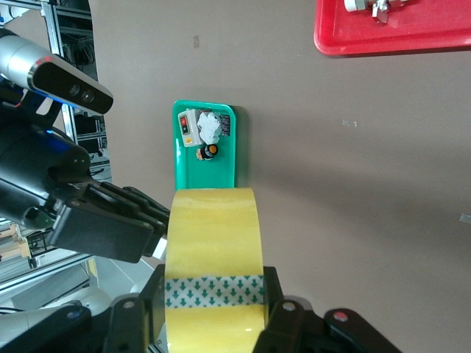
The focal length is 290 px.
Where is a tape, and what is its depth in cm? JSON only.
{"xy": [215, 308], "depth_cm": 13.8}
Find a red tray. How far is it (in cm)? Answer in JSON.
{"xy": [422, 25], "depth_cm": 42.2}
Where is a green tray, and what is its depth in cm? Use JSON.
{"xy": [215, 173], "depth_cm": 82.5}
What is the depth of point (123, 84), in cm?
112.0
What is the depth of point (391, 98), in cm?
47.2
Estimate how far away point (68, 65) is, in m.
0.213
